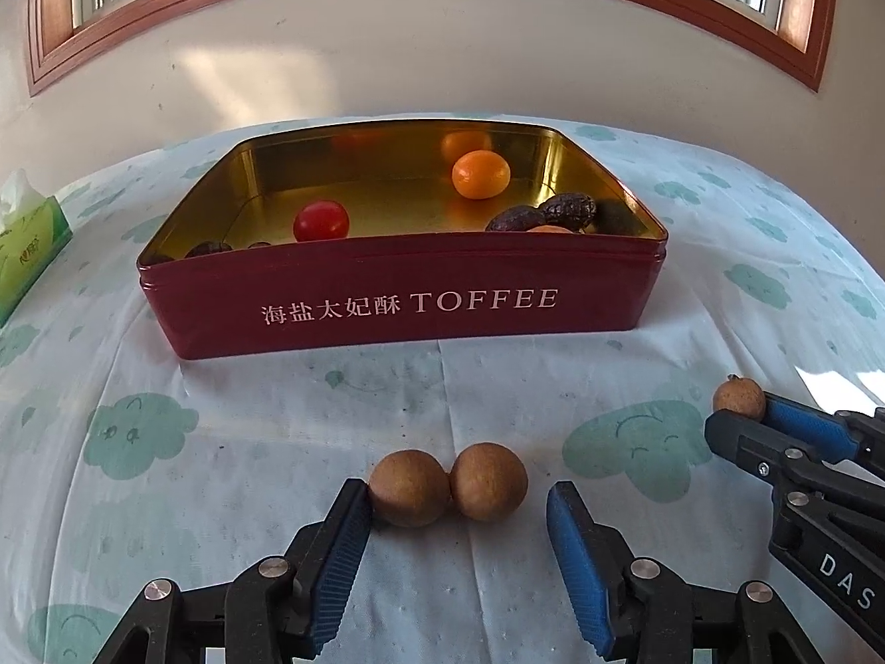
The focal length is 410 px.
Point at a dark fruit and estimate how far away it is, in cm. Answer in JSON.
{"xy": [520, 218], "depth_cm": 19.3}
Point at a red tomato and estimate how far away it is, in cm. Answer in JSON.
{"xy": [321, 221], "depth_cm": 19.7}
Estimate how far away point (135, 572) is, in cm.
9.7
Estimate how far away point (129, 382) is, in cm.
14.9
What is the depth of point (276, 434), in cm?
13.9
